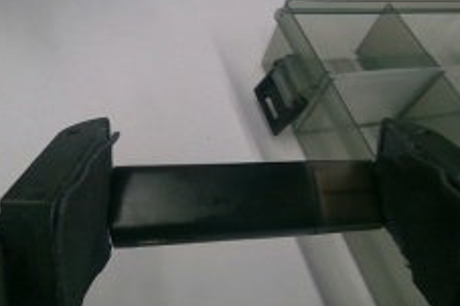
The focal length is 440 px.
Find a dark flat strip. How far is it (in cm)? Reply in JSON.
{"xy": [236, 201], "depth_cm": 8.5}
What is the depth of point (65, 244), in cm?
6.4
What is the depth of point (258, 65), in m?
0.240
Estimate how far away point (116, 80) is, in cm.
21.1
